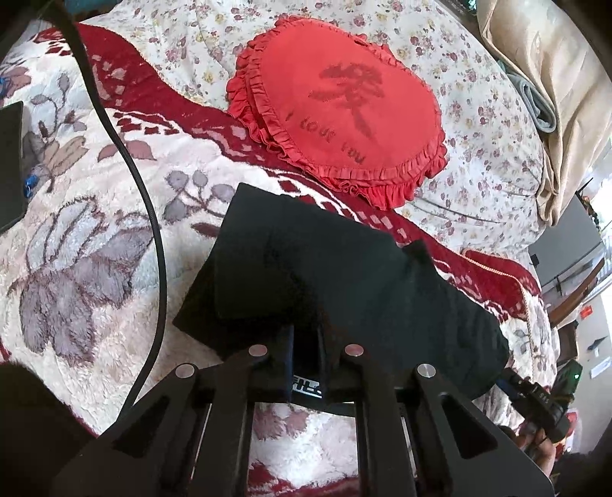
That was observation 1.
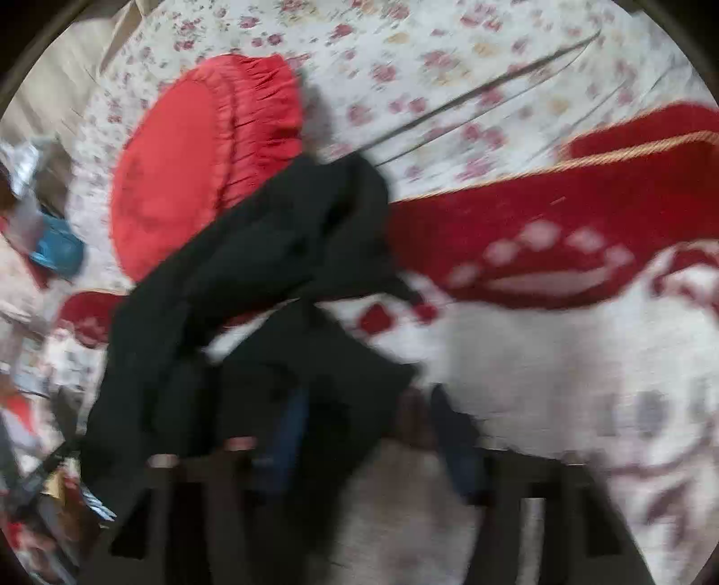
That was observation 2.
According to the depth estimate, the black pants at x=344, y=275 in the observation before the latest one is 7 inches from the camera.
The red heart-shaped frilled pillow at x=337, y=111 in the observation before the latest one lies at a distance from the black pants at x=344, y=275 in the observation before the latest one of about 10 inches.
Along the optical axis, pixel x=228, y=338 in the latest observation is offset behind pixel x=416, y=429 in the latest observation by 3 inches.
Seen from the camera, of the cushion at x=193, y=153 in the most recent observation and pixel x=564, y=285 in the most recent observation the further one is the cushion at x=193, y=153 in the most recent observation.
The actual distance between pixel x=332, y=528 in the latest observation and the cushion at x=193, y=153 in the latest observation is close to 13 inches.
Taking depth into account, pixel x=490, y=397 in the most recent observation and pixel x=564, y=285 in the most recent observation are 3 inches apart.
